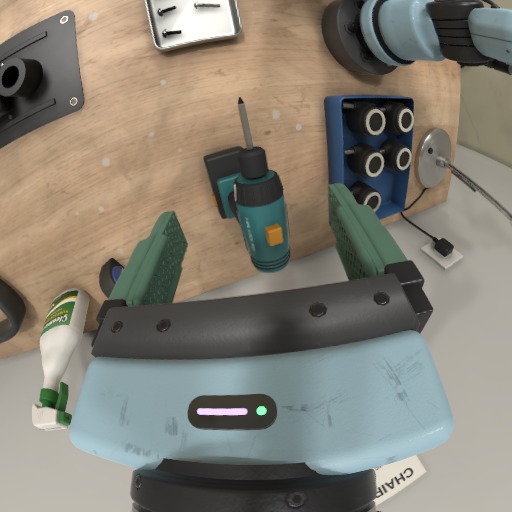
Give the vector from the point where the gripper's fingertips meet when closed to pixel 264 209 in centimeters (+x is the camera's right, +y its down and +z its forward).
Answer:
(1.0, -1.7, 6.9)

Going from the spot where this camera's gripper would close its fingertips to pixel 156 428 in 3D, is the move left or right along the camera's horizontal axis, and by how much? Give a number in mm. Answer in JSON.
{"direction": "left", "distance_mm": 20}

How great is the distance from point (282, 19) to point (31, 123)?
0.403m

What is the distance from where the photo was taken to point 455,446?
0.608 feet

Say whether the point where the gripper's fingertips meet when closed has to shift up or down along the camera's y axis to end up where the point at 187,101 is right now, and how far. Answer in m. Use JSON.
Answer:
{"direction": "up", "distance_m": 0.194}

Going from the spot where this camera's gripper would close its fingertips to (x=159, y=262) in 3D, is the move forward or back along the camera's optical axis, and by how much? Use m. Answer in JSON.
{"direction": "back", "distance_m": 0.031}

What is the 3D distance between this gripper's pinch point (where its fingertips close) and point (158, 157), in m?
0.256

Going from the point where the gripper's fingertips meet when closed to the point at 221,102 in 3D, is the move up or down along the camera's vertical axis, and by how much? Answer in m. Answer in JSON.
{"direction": "up", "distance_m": 0.199}

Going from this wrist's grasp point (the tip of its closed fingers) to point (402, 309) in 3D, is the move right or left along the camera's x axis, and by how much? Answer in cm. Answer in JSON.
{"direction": "right", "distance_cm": 4.0}

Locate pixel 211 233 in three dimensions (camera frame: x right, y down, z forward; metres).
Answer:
(-0.079, -0.040, 0.432)

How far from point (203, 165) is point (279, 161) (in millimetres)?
128

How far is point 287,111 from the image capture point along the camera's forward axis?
13.69 inches

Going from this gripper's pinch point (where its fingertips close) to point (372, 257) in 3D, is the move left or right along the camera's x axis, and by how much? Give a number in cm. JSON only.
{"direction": "right", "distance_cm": 4.6}

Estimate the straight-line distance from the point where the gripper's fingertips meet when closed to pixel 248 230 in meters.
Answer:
0.088

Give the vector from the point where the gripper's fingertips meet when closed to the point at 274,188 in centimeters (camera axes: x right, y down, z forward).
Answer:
(1.9, -3.5, 6.5)

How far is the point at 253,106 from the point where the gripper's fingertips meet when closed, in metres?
0.268

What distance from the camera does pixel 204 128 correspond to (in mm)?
326

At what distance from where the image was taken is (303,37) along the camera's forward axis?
0.907 ft

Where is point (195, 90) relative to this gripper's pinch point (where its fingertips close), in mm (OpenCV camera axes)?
(-84, -209, 137)

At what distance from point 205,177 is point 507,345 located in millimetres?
618
